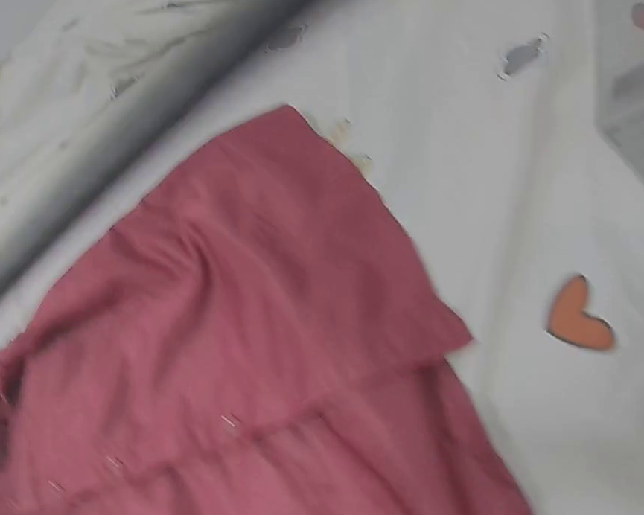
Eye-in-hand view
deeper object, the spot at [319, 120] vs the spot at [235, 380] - The spot at [319, 120]
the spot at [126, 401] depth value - 25.7 centimeters
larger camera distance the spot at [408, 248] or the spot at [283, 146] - The spot at [283, 146]
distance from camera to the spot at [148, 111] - 44.3 centimeters
